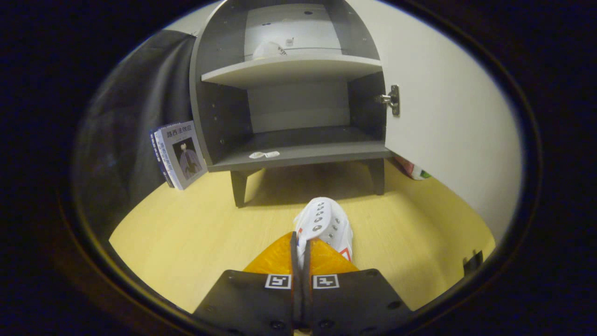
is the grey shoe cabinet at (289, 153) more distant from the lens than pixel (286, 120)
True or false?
False
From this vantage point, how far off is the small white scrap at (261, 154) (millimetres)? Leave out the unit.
266
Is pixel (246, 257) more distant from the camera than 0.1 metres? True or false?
True
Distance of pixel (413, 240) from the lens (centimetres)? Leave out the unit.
18
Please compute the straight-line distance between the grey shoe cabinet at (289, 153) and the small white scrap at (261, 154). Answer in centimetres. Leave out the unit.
5
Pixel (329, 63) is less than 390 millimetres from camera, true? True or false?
True
